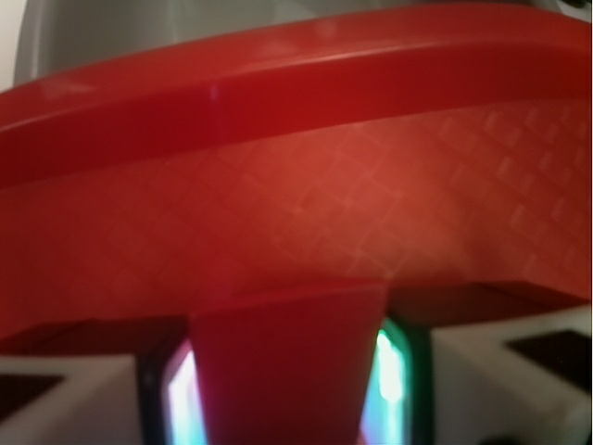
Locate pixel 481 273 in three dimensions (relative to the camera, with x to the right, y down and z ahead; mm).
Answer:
(52, 12, 78)

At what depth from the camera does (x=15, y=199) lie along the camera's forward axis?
82 mm

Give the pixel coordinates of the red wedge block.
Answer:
(286, 365)

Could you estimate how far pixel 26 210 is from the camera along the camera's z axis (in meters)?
0.082

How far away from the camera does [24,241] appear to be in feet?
0.264

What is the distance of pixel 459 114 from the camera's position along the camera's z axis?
8.2 centimetres

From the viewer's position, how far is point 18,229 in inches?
3.19

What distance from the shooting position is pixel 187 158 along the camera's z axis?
82mm

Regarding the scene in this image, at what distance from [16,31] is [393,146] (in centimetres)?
12.6

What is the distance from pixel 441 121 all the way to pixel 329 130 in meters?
0.031

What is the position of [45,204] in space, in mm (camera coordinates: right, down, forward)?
(-66, -6, 82)

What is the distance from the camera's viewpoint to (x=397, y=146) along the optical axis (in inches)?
3.20

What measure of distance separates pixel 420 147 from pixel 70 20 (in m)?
0.121

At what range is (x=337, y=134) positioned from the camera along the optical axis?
82 mm
